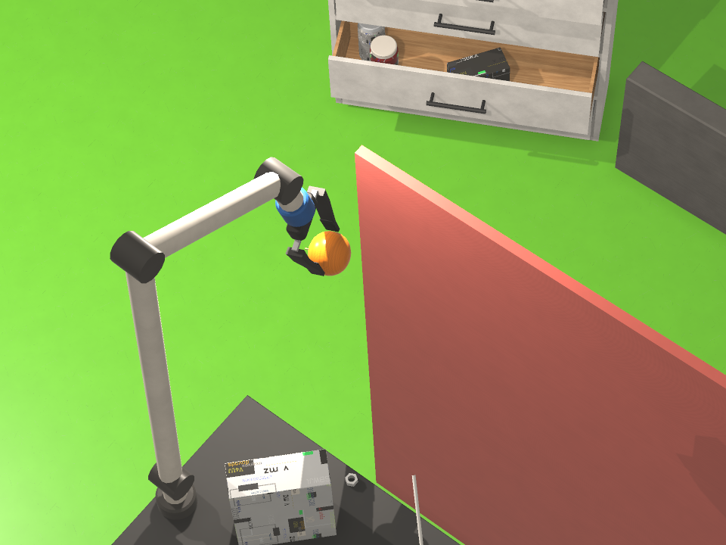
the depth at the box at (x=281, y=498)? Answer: 3.32 m
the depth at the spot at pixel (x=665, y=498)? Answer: 3.63 m
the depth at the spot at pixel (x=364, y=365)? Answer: 4.71 m
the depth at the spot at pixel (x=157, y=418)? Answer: 3.23 m
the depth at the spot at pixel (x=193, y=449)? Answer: 4.62 m
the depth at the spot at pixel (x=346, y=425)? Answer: 4.63 m
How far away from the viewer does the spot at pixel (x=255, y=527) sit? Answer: 3.40 m
